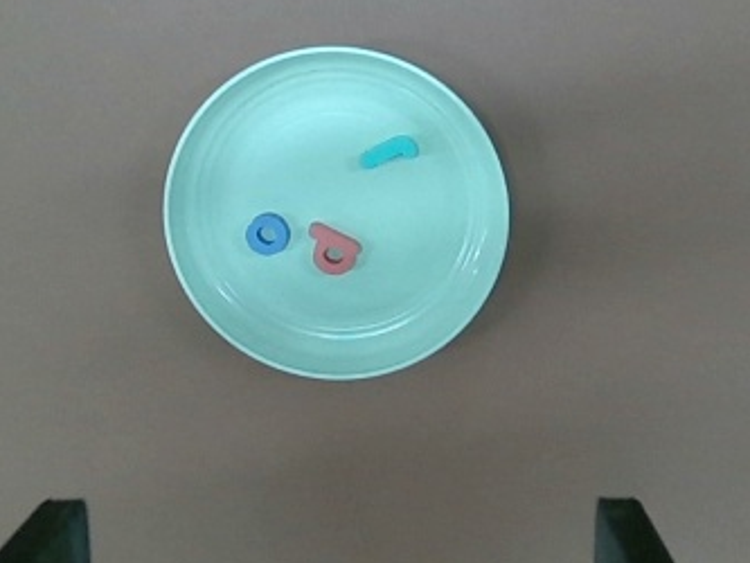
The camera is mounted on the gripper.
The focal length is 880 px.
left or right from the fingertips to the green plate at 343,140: left
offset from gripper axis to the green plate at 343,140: left 0.023 m and up 0.060 m
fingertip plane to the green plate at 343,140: 0.354 m
